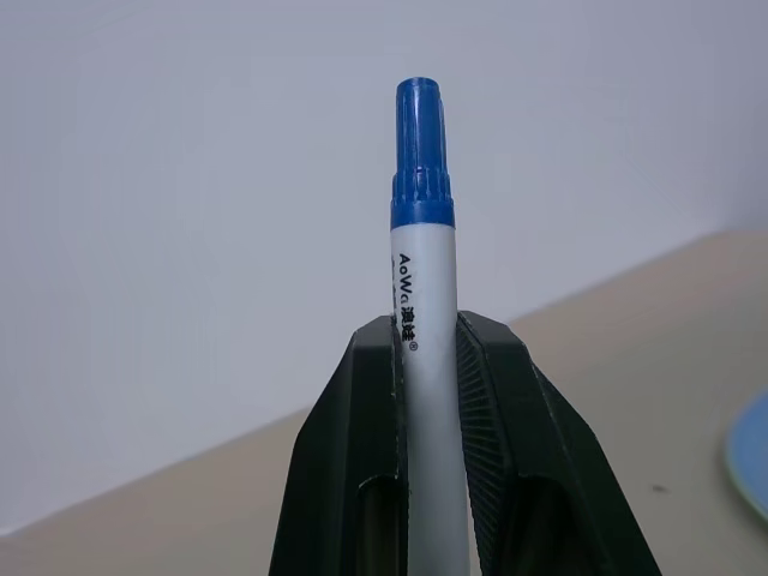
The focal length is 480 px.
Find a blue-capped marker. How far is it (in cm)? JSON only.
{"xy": [423, 204], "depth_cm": 9.6}
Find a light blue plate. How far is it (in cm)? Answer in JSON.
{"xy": [748, 441], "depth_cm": 31.1}
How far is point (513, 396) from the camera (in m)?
0.066
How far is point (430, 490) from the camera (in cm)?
8.6
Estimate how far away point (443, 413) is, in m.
0.088
